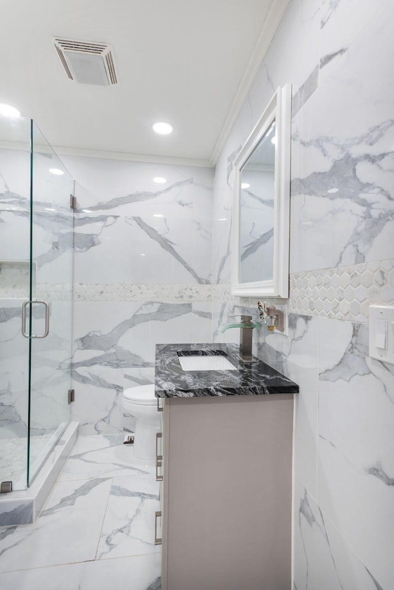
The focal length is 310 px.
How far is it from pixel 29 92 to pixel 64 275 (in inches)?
46.5

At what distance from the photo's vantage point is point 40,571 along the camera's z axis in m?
1.31

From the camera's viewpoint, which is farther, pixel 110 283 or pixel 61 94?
pixel 110 283

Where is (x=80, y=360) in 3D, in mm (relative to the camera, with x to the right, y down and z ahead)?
(-970, 545, 2582)

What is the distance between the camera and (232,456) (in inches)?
43.7

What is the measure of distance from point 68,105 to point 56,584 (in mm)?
2505

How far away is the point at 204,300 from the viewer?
2742 millimetres

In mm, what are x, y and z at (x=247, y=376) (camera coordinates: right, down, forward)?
(203, 329, 1250)

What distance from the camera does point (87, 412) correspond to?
2.57m

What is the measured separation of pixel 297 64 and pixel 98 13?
0.90m

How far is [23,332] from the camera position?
1.82m

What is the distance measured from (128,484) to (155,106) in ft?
7.84

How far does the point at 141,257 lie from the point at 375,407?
7.24ft

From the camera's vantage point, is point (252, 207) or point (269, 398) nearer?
point (269, 398)

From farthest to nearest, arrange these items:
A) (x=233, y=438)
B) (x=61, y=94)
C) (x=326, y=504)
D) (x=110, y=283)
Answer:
1. (x=110, y=283)
2. (x=61, y=94)
3. (x=233, y=438)
4. (x=326, y=504)

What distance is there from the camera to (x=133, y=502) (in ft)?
5.72

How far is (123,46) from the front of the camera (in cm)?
152

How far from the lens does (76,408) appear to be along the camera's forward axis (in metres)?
2.56

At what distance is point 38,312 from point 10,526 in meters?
1.11

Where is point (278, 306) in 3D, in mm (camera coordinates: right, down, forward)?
(342, 49, 1297)

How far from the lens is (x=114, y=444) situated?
2.42m

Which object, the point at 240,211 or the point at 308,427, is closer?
the point at 308,427

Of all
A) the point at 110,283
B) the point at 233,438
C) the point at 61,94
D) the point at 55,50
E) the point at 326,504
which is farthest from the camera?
the point at 110,283
